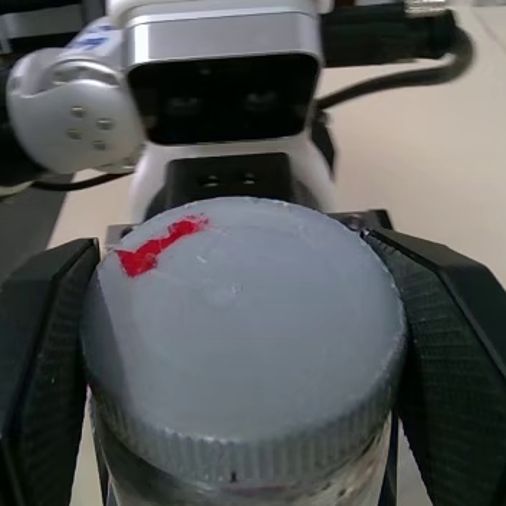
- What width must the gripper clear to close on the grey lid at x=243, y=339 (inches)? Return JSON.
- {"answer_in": 1.7}
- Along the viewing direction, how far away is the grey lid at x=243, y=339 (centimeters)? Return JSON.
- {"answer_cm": 7.6}
